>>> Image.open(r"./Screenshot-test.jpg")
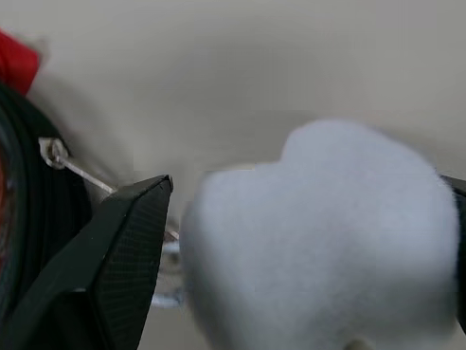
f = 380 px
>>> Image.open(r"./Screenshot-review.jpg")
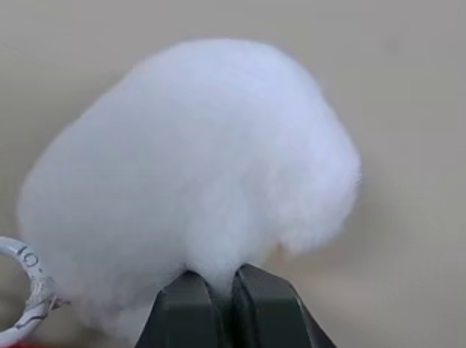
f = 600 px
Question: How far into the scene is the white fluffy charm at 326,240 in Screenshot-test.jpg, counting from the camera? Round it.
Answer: 0.08 meters

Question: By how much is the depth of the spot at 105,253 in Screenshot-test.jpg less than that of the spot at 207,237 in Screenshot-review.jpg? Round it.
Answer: 0.02 meters

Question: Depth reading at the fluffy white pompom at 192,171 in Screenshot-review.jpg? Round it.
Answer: 0.09 meters

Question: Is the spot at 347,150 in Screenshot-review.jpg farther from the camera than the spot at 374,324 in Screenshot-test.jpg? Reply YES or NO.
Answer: YES

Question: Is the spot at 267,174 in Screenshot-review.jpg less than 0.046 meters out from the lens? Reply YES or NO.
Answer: NO

